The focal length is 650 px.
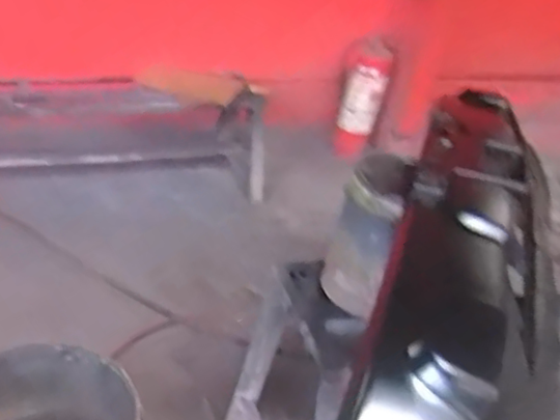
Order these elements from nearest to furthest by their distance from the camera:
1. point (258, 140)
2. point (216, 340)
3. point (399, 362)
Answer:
point (399, 362) < point (216, 340) < point (258, 140)

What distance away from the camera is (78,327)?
157.2cm

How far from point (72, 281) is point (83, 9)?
3.936 ft

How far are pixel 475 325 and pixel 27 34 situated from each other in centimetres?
210.1

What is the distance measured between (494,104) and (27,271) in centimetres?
113.5

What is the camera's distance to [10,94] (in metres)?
1.88

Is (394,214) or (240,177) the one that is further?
(240,177)

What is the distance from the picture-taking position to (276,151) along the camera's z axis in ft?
8.23

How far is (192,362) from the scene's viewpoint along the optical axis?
151.3 cm

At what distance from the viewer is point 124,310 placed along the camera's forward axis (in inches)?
64.17

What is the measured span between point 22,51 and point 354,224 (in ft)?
6.13

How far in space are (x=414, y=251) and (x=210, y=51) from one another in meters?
1.73

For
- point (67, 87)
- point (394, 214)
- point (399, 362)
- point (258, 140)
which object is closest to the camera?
point (399, 362)

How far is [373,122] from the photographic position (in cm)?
259.3

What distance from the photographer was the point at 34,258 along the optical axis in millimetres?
1633

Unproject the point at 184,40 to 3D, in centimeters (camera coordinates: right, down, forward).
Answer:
(-35.9, -61.8, 241.2)

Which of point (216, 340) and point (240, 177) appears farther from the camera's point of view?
point (240, 177)

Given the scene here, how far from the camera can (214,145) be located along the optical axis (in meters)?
2.37

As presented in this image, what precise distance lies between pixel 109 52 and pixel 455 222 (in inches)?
74.24

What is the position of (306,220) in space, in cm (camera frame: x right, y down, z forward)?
(7.7, 3.7, 210.5)

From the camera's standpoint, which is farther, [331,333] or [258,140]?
[258,140]

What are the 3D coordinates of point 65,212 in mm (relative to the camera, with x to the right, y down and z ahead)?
(-625, 4, 1822)

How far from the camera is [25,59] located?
2.38m
